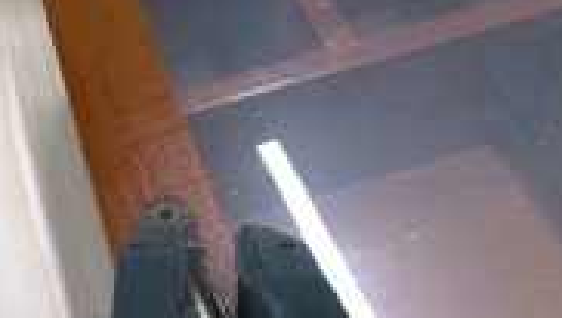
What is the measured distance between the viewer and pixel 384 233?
0.178 meters

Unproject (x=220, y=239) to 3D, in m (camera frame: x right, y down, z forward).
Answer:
(-0.013, 0.017, 0.141)

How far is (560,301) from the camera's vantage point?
6.86 inches

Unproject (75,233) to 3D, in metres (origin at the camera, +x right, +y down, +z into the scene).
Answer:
(-0.061, 0.022, 0.193)

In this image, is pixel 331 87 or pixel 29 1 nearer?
pixel 331 87

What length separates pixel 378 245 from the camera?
0.176 m

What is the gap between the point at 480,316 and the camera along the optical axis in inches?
6.66

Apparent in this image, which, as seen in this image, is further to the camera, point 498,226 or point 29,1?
point 29,1

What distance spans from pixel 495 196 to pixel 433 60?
0.146 feet

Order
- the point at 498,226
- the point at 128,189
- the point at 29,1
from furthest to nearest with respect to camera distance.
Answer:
the point at 29,1 > the point at 498,226 > the point at 128,189

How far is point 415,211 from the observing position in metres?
0.182

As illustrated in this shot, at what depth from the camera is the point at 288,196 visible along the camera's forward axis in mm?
179

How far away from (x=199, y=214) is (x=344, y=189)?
4.9 centimetres

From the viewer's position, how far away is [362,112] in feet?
0.641

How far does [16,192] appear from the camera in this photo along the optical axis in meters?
0.201

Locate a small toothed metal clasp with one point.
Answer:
(168, 211)

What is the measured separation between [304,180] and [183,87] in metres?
0.042
